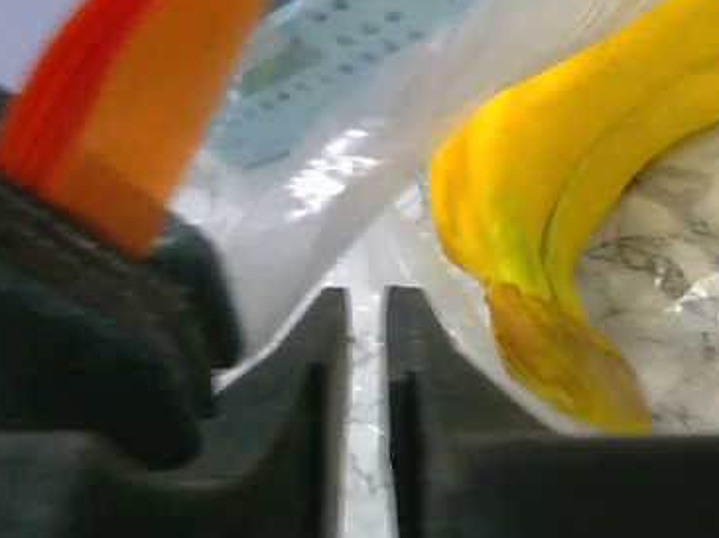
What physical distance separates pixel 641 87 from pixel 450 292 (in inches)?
4.44

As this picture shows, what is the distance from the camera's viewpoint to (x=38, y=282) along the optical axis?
0.053 meters

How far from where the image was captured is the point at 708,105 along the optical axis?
0.720 feet

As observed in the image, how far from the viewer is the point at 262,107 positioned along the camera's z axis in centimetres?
40.0

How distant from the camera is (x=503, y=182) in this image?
0.205m

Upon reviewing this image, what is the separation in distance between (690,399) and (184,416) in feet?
0.600

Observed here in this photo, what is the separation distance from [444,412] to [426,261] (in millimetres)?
229

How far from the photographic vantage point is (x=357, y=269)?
1.131 ft

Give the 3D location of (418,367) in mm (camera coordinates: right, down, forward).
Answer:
(8, 12, 101)

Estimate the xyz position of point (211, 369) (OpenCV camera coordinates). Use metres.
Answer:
(-0.012, 0.008, 0.064)

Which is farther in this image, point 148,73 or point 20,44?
point 20,44

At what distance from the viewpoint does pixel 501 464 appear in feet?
0.112

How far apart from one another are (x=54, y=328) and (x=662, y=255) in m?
0.214

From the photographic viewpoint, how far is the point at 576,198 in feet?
0.754

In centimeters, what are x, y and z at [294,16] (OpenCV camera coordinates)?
(-2.7, -10.4, 31.5)

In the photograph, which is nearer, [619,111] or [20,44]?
[619,111]

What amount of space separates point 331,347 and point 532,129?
0.385 ft

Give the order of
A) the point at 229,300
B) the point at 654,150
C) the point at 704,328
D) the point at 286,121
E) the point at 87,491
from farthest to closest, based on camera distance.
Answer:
the point at 286,121, the point at 654,150, the point at 704,328, the point at 229,300, the point at 87,491

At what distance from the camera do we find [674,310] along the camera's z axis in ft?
0.734

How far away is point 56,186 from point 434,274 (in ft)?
0.832

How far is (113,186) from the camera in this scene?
0.192ft

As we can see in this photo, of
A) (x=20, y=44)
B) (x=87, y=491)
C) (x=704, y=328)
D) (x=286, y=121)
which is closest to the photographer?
(x=87, y=491)
